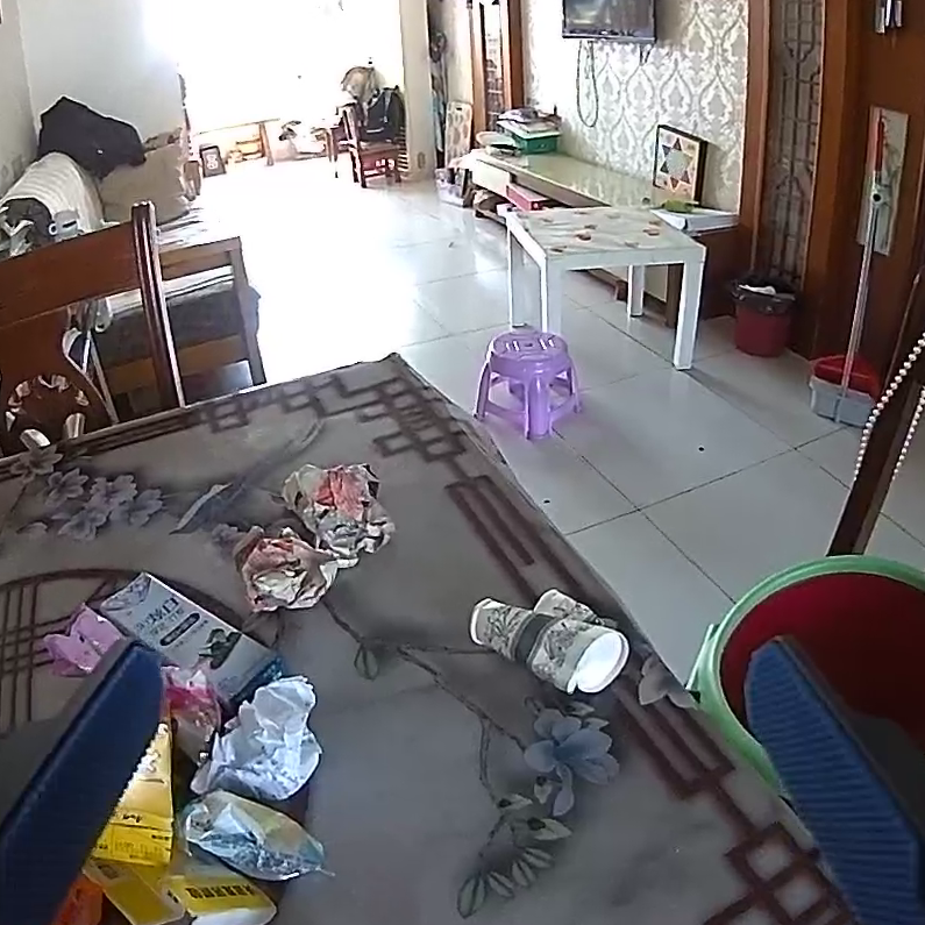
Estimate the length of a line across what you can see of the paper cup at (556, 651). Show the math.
Physical size ≈ 10.0 cm
Endpoints: (472, 630), (622, 668)
Size in pixels = √((622 − 472)² + (668 − 630)²) = 155 px
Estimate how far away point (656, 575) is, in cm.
155.8
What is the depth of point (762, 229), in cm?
245.7
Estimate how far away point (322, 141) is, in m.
5.180
